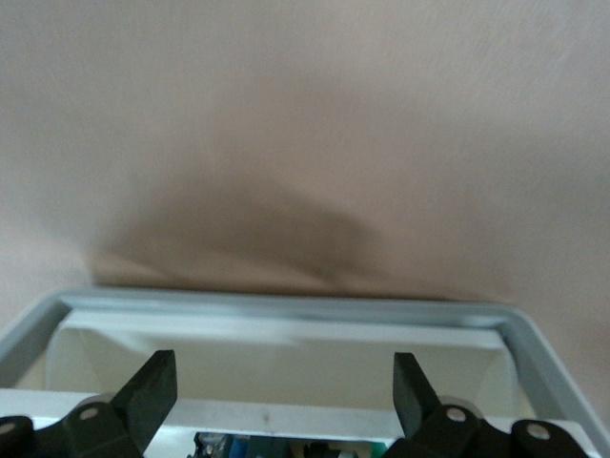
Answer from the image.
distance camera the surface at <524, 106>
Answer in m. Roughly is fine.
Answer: approximately 0.16 m
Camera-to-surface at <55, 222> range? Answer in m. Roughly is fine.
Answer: approximately 0.21 m
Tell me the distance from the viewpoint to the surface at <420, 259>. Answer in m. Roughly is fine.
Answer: approximately 0.20 m
